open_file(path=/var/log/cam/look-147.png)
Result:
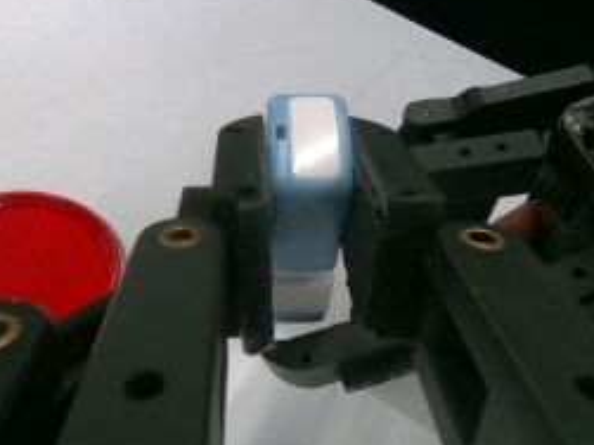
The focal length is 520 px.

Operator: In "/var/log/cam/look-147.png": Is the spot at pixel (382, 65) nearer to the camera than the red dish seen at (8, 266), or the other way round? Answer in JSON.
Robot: {"result": "red dish seen at (8, 266)"}
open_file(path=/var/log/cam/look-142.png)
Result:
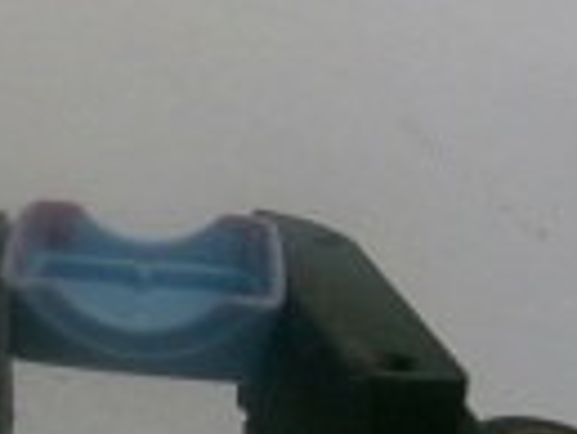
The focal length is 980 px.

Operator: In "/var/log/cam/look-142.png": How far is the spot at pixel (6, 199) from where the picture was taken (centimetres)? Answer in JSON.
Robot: {"result_cm": 19}
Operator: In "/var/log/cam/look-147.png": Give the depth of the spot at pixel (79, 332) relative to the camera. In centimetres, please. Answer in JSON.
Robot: {"result_cm": 7}
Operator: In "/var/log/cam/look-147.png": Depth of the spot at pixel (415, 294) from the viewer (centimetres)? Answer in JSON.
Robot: {"result_cm": 9}
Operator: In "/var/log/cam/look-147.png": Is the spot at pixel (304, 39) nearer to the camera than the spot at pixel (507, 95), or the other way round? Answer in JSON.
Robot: {"result": "spot at pixel (507, 95)"}
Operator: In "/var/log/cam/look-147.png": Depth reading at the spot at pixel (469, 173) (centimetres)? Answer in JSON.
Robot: {"result_cm": 15}
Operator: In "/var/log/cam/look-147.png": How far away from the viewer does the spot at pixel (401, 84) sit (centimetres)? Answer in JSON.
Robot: {"result_cm": 38}
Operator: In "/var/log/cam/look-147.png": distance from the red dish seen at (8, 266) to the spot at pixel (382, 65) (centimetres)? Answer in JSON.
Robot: {"result_cm": 30}
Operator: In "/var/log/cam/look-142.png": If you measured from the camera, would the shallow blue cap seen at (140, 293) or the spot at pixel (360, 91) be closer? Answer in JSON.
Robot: {"result": "shallow blue cap seen at (140, 293)"}
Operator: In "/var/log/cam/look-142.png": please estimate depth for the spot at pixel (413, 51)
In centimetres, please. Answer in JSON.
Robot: {"result_cm": 27}
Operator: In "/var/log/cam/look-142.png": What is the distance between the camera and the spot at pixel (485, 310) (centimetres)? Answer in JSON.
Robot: {"result_cm": 21}
